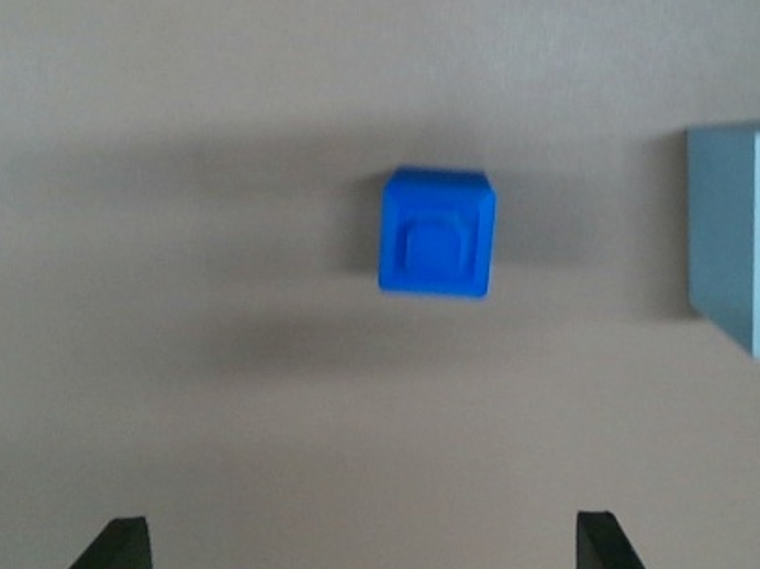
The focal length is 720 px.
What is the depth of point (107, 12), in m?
0.345
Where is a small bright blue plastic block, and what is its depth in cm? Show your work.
Position in the image: (437, 213)
Opposite edges: (381, 228), (491, 236)
Apparent size = sqrt((491 - 381)**2 + (236 - 228)**2) = 110 px
Real size ~ 4.4 cm
Distance from the camera = focal length * real size / apparent size = 720 * 4.4 / 110 = 28.8 cm
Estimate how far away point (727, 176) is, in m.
0.296
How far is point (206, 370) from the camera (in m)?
0.377
